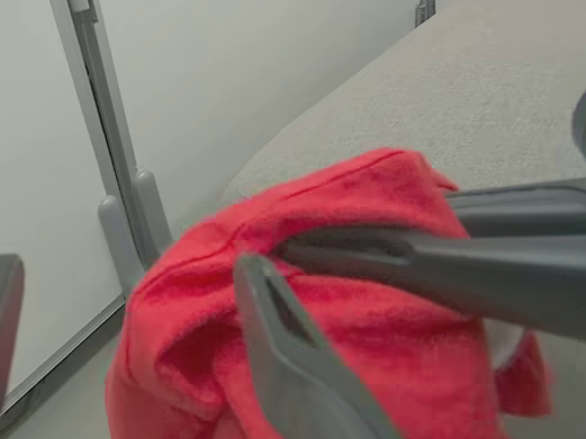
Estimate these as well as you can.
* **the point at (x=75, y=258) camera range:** 71.5 cm
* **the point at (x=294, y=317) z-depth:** 8.8 cm
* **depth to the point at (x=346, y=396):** 7.4 cm
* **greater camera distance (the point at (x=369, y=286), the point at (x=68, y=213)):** the point at (x=68, y=213)
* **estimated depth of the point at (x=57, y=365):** 78.9 cm
